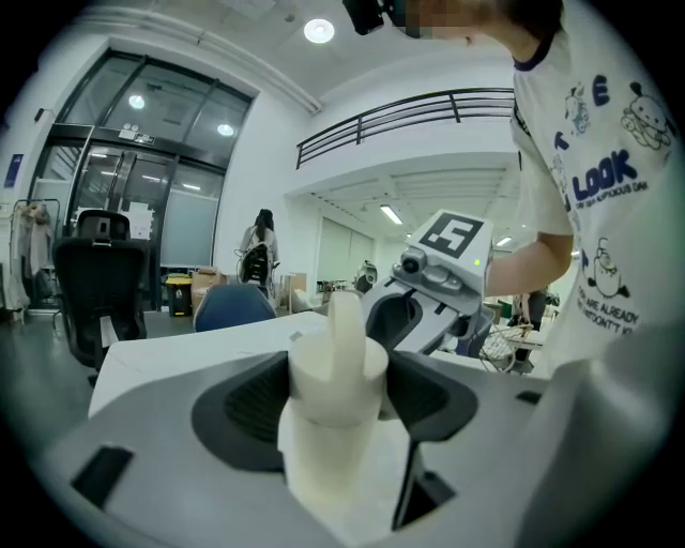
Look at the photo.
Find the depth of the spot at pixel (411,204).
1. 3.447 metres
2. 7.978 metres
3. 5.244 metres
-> 1
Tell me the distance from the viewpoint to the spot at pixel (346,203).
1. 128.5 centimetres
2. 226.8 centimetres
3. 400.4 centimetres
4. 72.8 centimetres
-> 3
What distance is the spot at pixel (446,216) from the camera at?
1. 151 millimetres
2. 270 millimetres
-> 1
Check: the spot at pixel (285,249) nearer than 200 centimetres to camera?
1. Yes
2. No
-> 2
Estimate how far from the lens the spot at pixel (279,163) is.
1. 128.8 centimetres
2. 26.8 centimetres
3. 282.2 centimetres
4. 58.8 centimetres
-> 3
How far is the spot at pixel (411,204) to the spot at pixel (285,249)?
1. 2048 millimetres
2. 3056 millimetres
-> 2
